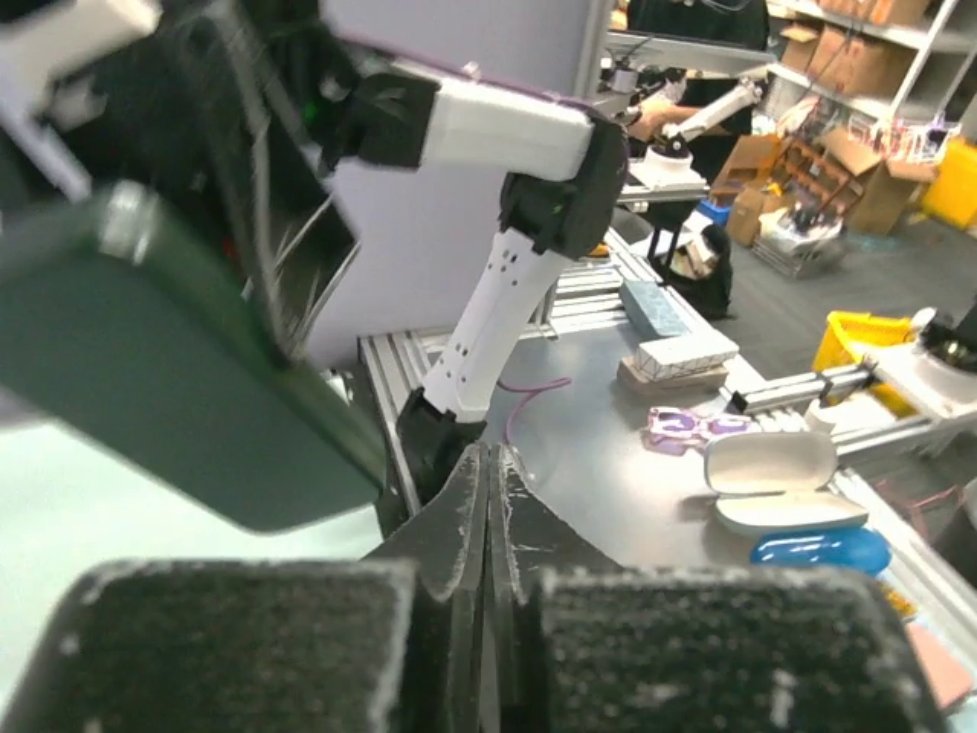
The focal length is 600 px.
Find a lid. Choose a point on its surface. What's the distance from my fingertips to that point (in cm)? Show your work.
Where the fingertips would meet: pixel (486, 442), depth ~ 14.9 cm
Lid: pixel (748, 464), depth ~ 75.4 cm
Forward = object depth - fingertip depth = 75.4 - 14.9 = 60.5 cm
Right of the fingertips ~ 32.5 cm
Down from the fingertips ~ 10.1 cm
Distance = sqrt(forward**2 + right**2 + down**2) = sqrt(60.5**2 + 32.5**2 + 10.1**2) = 69.4 cm
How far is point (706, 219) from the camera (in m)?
2.752
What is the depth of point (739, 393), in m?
0.887
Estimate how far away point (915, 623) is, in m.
0.627
